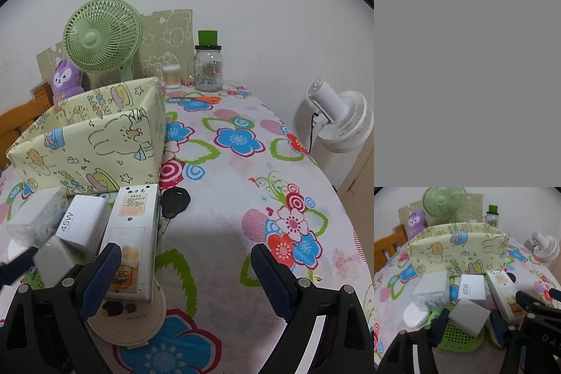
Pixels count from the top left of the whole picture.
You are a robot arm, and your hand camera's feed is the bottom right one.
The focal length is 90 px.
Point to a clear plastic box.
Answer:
[432, 287]

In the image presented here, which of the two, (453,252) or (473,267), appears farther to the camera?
(473,267)

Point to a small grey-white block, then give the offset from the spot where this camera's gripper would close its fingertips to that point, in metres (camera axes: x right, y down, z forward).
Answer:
(469, 317), offset (0.001, 0.000, -0.025)

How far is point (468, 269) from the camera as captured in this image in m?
0.19

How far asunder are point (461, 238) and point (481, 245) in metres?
0.04

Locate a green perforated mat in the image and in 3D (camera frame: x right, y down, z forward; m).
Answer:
(459, 338), at (-0.012, 0.081, 0.106)

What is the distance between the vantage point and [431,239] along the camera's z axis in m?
0.13

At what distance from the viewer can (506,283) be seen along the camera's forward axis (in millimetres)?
155

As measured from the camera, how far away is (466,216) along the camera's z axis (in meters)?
0.49

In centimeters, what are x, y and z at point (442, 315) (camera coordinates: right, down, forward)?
(-2.9, 4.1, 9.5)

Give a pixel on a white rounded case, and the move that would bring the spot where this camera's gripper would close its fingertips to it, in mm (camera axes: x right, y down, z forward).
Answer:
(415, 315), offset (-89, 12, -7)

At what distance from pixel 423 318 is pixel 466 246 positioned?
0.466 feet

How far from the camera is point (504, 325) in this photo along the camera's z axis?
74 mm

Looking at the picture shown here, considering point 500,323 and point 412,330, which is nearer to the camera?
point 500,323

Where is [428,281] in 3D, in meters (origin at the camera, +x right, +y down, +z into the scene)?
(-0.067, 0.001, 0.141)

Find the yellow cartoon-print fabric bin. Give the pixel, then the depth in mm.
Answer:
(457, 250), 153 mm

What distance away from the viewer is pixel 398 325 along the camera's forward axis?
4.62 inches

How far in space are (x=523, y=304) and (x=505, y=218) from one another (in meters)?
0.70

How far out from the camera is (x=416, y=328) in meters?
0.12

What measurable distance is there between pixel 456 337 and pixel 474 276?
111 millimetres

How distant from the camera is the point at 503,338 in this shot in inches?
2.39

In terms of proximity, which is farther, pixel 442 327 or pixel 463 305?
pixel 463 305
